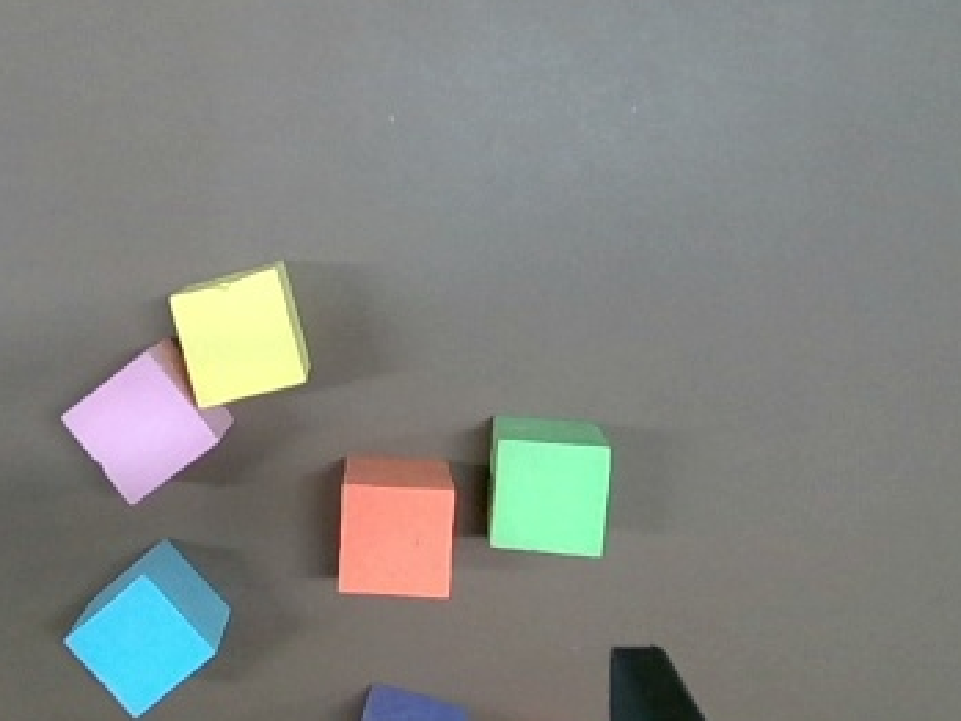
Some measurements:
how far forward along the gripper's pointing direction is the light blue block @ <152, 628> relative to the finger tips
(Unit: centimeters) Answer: 38.6 cm.
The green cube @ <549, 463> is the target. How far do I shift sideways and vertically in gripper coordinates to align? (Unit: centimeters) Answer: Right by 10.9 cm; down by 8.5 cm.
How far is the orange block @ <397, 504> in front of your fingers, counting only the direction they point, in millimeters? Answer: 389 mm.
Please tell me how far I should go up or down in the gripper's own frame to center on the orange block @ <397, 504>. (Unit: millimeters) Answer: Down by 106 mm.
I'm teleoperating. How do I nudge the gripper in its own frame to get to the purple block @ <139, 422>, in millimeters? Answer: Left by 107 mm; down by 63 mm; forward by 394 mm.
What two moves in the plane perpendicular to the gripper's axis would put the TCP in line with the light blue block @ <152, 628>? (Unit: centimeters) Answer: Left by 10.1 cm; down by 17.4 cm.
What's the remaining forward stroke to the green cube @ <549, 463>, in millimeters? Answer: 392 mm.
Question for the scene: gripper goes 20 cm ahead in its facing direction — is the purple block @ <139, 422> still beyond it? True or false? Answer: True.
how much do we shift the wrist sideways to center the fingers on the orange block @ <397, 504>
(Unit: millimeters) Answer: Right by 29 mm.
